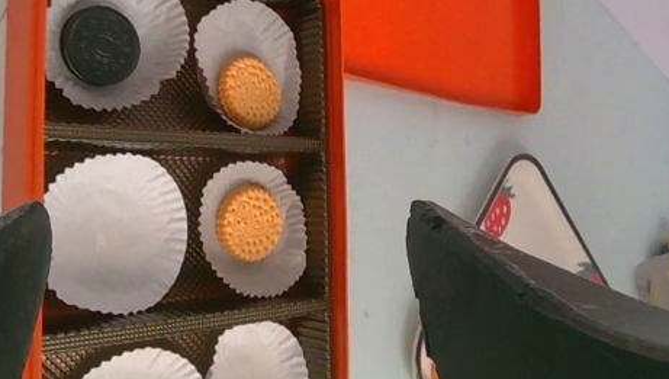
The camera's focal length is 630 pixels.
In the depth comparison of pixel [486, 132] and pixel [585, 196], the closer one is pixel [486, 132].
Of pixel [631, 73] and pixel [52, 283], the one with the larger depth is pixel [631, 73].
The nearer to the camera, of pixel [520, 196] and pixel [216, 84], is pixel [216, 84].
